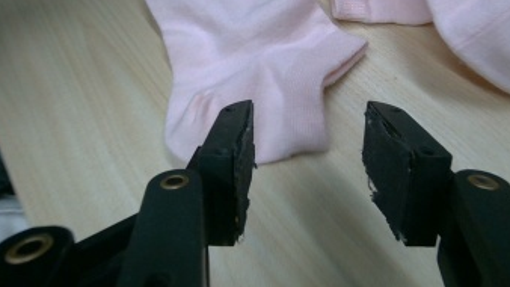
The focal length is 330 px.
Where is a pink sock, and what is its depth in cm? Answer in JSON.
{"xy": [258, 49], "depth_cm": 16.4}
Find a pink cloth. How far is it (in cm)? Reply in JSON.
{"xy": [494, 0], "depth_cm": 12.1}
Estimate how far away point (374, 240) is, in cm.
11.9
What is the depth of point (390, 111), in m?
0.090
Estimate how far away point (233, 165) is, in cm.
7.2
